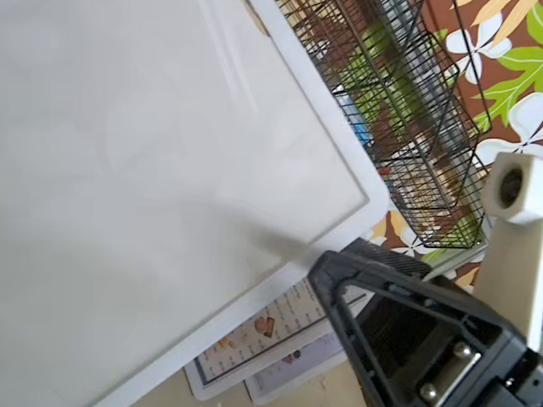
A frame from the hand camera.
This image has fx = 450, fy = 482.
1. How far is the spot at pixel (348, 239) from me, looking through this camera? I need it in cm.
21.9
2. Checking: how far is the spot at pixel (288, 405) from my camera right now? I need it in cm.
64.4
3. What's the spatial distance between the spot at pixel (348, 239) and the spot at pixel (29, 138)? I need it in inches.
6.0
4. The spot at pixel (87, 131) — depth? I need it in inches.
8.3
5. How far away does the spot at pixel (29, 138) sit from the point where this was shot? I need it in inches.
8.3
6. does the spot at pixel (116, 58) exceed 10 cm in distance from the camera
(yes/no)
Yes
